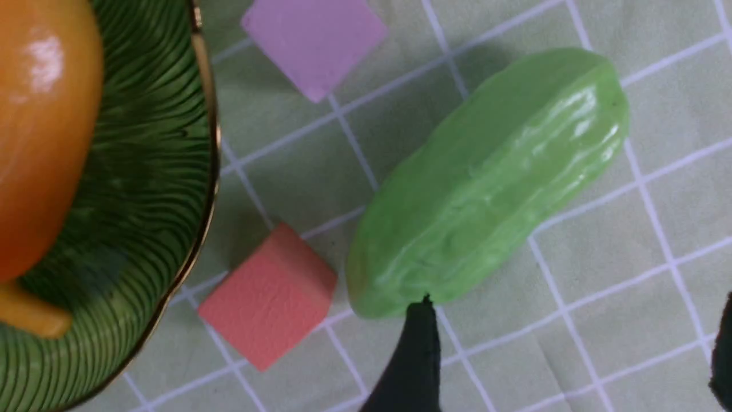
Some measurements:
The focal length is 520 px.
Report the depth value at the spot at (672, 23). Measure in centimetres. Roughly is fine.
20
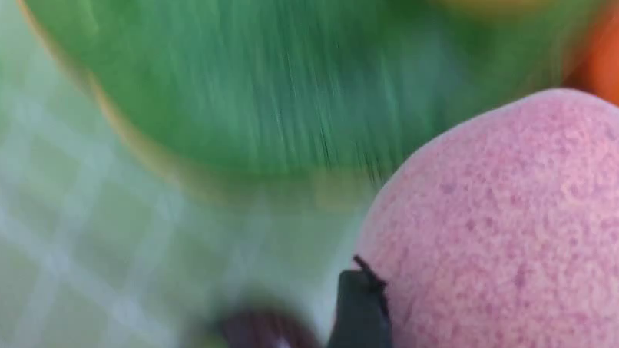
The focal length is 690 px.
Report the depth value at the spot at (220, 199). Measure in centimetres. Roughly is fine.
30
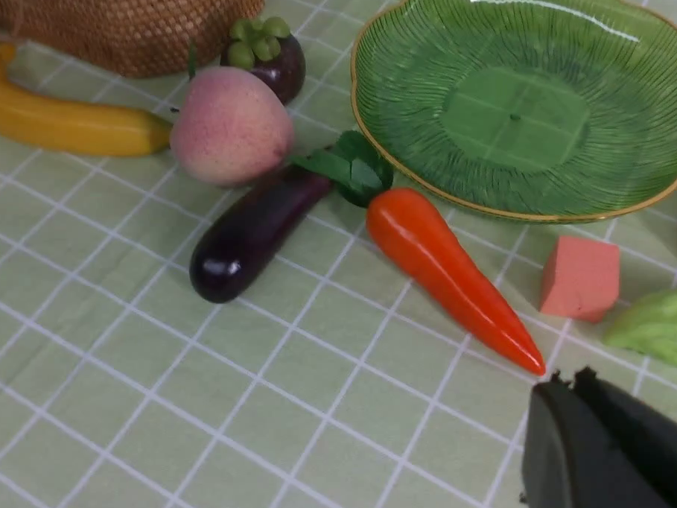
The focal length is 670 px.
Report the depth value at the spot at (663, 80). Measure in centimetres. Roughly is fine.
51
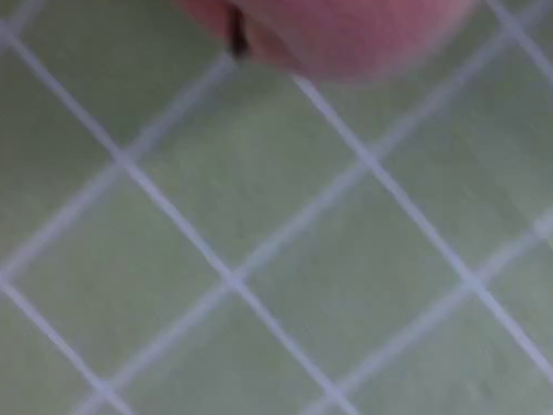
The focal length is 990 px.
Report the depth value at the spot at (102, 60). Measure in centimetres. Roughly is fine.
24
